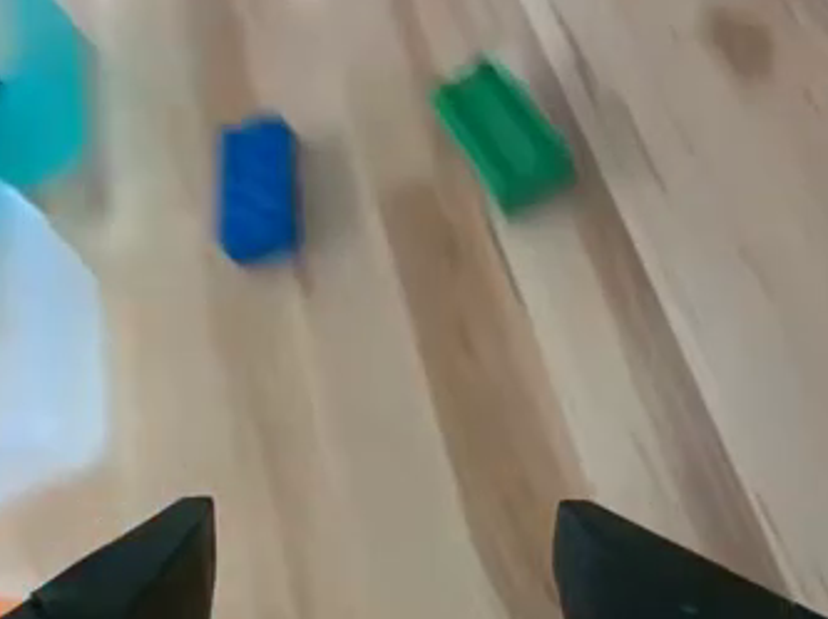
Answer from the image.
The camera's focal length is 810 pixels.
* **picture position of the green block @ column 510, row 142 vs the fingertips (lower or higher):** Higher
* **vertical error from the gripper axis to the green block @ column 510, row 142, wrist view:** Up 0.043 m
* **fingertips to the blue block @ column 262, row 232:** 0.254 m
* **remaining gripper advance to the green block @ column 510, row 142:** 0.223 m
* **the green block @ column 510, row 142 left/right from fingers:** Right 0.059 m
